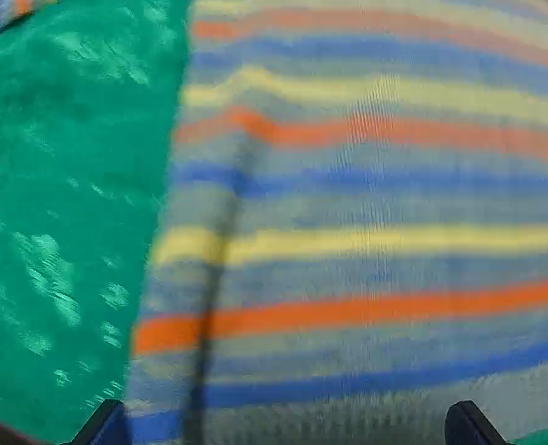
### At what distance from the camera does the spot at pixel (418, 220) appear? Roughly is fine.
That's 6 in.

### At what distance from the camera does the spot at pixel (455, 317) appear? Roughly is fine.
That's 5 in.

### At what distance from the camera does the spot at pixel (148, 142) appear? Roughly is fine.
That's 6 in.

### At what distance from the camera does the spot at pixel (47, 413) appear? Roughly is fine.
That's 5 in.

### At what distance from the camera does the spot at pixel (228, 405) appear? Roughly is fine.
That's 4 in.

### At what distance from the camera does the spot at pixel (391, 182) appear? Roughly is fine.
That's 6 in.

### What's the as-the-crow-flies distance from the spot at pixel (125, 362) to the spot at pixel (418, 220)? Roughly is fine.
It's about 5 in.

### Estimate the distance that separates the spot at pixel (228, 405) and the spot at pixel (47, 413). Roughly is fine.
Approximately 3 in.

